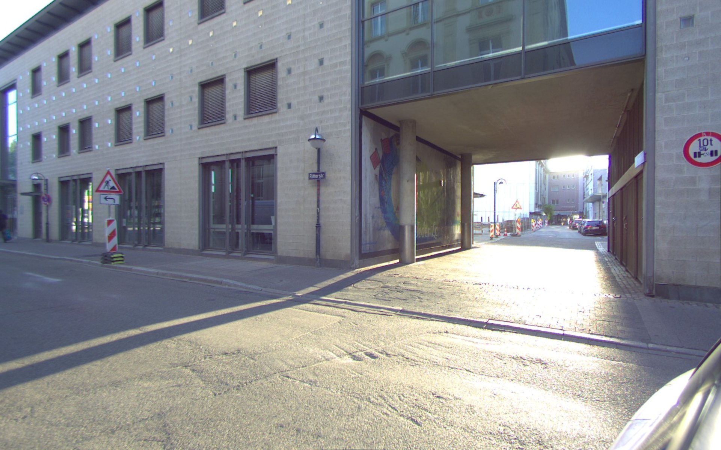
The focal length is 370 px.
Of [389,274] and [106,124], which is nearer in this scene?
[389,274]

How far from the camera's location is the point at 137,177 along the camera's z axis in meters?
15.8

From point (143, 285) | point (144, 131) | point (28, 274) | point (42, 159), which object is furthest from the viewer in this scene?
point (42, 159)

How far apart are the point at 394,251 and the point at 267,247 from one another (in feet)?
13.3

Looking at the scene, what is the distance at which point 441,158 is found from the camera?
15.6 m

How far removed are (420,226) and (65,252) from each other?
14051 millimetres

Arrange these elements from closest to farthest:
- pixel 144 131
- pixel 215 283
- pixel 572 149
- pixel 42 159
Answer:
1. pixel 215 283
2. pixel 144 131
3. pixel 572 149
4. pixel 42 159

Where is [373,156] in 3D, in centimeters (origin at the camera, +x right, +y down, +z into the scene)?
(51, -178, 1065)

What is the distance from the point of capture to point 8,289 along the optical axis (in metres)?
7.39

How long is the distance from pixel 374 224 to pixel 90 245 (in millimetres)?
14864

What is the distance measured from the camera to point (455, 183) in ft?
56.8

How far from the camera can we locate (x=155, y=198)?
15707mm

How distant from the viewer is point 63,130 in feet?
65.3

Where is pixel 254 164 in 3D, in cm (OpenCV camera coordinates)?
(-380, -204, 1396)

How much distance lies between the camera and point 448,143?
15179mm

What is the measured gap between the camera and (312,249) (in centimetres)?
1061

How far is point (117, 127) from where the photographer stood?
16.6 meters

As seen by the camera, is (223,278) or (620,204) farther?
(620,204)

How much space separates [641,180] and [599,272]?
2324mm

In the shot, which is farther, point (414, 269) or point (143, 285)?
point (414, 269)

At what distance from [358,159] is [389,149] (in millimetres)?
1956

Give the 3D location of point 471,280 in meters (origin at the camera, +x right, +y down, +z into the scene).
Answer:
(2.47, 1.24, 7.98)

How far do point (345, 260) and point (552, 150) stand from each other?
11.9 metres
